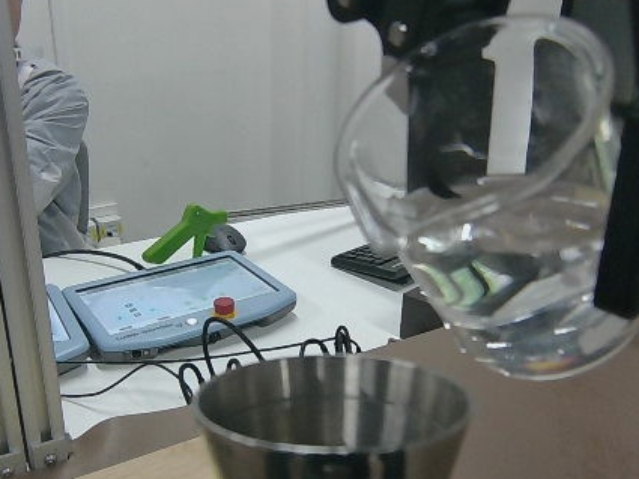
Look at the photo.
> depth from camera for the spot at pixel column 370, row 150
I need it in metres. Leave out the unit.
0.148
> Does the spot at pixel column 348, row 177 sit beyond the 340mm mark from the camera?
No
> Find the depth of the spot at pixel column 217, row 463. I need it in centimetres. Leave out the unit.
11.9
